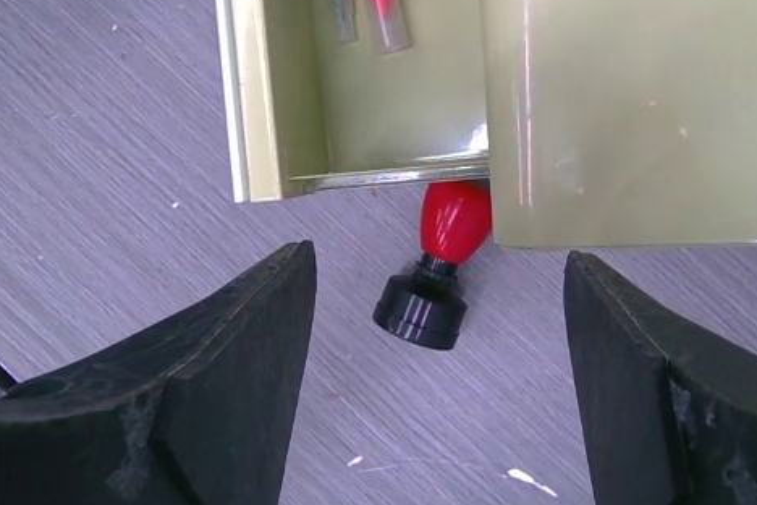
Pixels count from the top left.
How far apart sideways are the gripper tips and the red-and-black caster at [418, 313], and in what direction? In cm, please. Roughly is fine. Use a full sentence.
Lining my fingers up with the red-and-black caster at [418, 313] takes a sideways move of 1 cm left.
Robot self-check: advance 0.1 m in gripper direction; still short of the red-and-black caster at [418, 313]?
No.
